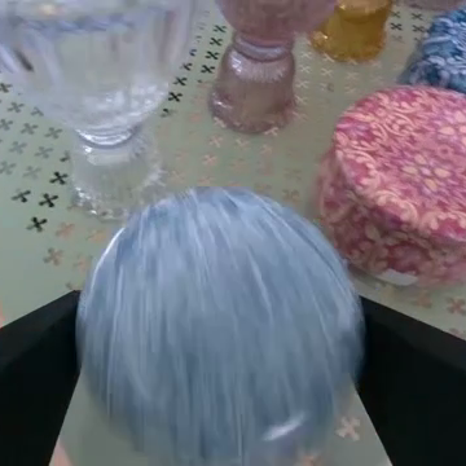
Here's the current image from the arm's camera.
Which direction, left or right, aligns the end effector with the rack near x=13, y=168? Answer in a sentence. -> Aligning the TCP with the rack near x=13, y=168 requires a shift to the left.
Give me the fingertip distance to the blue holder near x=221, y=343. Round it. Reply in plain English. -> Distance from the fingertips to the blue holder near x=221, y=343: 1 in.
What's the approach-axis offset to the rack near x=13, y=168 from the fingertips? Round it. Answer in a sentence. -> To be level with the rack near x=13, y=168, the gripper must still advance 3 in.
